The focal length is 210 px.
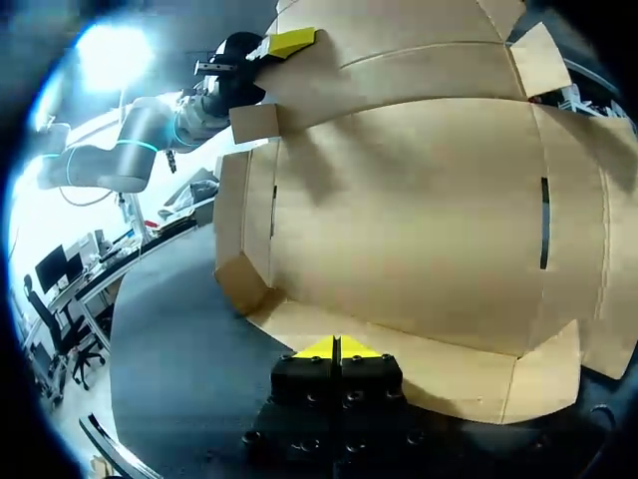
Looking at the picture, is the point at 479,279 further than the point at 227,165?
No

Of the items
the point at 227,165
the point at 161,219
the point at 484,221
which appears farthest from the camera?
the point at 161,219

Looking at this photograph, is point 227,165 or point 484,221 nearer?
point 484,221

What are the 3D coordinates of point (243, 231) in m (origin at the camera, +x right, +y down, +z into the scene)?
(-0.089, -0.025, 0.191)

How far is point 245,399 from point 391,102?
0.646ft

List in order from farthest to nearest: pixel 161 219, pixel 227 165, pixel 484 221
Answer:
pixel 161 219
pixel 227 165
pixel 484 221

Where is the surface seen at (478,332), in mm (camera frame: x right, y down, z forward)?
(79, 42, 91)

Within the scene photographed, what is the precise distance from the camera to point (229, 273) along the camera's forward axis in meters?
0.155

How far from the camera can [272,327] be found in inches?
5.52

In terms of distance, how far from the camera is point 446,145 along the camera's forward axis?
90 mm

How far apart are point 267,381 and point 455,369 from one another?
0.104m

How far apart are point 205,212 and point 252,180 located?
1761 mm

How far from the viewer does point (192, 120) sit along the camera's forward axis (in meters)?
0.211

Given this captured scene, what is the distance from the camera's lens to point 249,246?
188 millimetres

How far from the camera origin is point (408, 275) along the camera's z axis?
0.113m

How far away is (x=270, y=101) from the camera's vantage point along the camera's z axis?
156mm

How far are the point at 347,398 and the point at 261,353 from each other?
0.079 metres

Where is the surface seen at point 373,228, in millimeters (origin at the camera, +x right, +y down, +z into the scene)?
(23, -17, 123)

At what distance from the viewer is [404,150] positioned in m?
0.105

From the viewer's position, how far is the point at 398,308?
119 mm

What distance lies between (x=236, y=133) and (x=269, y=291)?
144 mm

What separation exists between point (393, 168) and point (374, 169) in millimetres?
13

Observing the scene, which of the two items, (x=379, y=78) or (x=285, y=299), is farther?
(x=285, y=299)
